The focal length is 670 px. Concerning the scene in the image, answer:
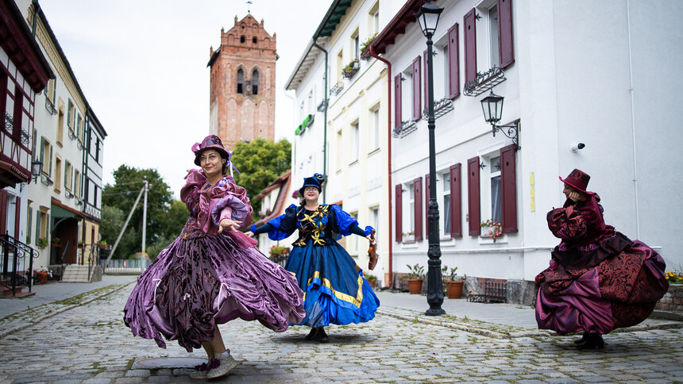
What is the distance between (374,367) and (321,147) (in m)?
24.3

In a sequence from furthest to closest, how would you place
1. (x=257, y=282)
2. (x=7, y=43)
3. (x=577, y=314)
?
(x=7, y=43), (x=577, y=314), (x=257, y=282)

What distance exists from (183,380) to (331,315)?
2.44m

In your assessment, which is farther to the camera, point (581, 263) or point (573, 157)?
point (573, 157)

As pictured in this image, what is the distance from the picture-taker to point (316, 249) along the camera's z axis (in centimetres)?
776

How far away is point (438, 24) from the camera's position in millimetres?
17141

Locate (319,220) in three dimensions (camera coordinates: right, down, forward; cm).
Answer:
(-25, 34, 784)

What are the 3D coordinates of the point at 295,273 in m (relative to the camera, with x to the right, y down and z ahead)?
(-0.53, 0.93, 7.66)

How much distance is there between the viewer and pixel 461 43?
15.5m

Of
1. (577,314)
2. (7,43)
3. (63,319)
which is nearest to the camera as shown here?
(577,314)

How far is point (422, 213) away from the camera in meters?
17.9

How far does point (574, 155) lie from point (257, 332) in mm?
6674

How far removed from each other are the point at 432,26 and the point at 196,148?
7.02m

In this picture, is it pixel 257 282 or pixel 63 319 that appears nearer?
pixel 257 282

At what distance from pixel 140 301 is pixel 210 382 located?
79 cm

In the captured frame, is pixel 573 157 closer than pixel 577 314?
No

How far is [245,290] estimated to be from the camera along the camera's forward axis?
4914 mm

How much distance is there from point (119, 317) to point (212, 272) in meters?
7.10

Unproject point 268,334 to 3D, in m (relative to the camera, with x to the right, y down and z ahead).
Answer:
(-0.94, 1.82, 8.62)

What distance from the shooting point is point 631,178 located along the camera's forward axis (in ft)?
40.0

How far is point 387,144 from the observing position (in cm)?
2050

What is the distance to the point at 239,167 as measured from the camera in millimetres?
60969

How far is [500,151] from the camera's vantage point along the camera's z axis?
13.4 metres
